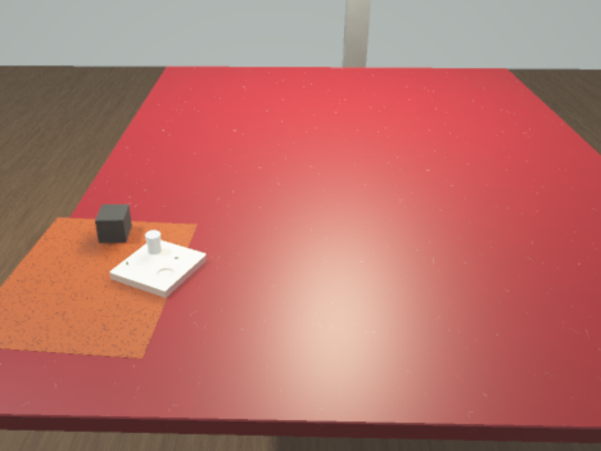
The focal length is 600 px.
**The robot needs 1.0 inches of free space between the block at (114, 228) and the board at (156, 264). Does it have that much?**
Yes

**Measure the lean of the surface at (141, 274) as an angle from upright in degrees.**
89

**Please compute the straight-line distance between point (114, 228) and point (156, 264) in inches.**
5.0

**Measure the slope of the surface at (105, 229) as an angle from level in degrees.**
90

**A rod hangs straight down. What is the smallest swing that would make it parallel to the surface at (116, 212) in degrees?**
90

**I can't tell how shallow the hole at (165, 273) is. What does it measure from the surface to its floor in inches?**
0.2

